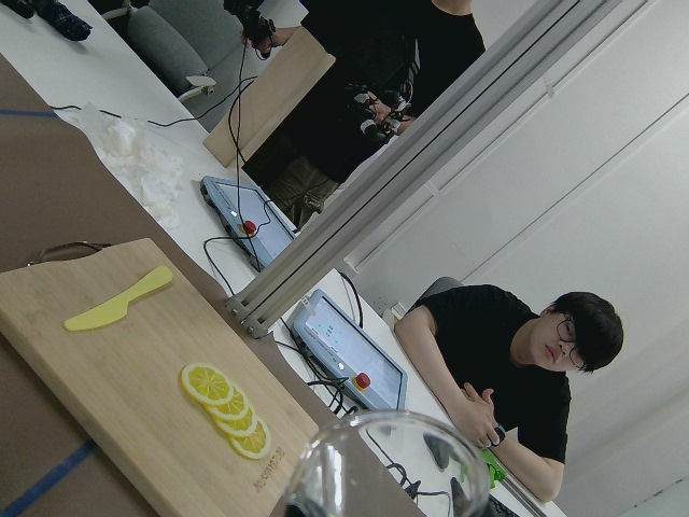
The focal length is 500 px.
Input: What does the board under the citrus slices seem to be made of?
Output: It seems to be made of wood.
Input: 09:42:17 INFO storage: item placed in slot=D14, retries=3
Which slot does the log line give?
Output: The log line gives slot D14.
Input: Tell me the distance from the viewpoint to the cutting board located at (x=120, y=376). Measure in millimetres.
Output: 459
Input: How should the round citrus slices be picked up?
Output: Gently, by the rind, without squeezing.
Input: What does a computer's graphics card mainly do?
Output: It mainly produces the images that are shown on the screen.
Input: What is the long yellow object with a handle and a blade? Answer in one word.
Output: Knife
